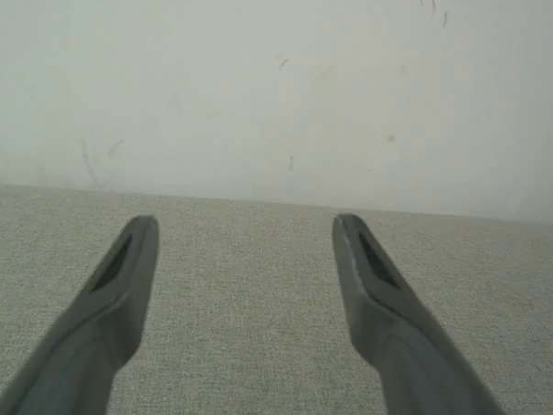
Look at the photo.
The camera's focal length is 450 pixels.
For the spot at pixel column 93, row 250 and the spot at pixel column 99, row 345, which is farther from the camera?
The spot at pixel column 93, row 250

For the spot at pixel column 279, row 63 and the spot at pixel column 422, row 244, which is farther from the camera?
The spot at pixel column 279, row 63

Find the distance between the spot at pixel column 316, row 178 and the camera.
About 60.2 centimetres

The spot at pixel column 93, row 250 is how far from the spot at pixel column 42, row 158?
About 27.9 centimetres

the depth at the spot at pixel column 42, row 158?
About 55.4 centimetres

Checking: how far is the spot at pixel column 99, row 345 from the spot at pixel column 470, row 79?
About 56.9 centimetres

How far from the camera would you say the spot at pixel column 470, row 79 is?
About 54.4 centimetres

